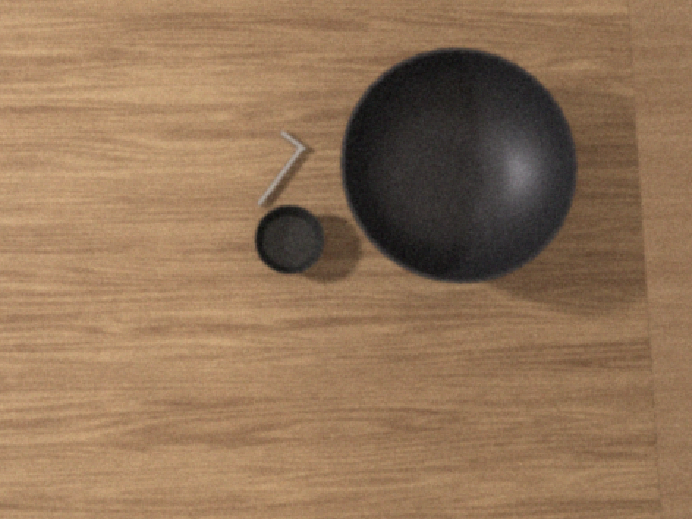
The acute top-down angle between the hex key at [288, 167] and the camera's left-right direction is 54°.
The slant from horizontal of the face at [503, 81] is 69°.
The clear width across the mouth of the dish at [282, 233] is 0.053 meters.
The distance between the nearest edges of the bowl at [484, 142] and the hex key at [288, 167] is 0.045 meters.
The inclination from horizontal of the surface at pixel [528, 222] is 57°.
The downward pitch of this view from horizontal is 83°.
